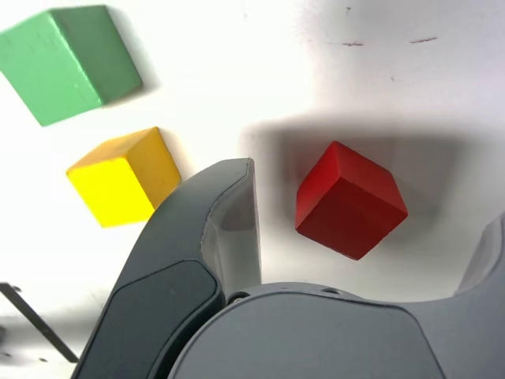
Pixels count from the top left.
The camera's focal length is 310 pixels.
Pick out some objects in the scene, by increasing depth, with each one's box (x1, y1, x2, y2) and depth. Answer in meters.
1. green block: [0, 6, 142, 126]; 0.130 m
2. red cube: [295, 141, 408, 260]; 0.148 m
3. yellow cube: [67, 127, 181, 227]; 0.160 m

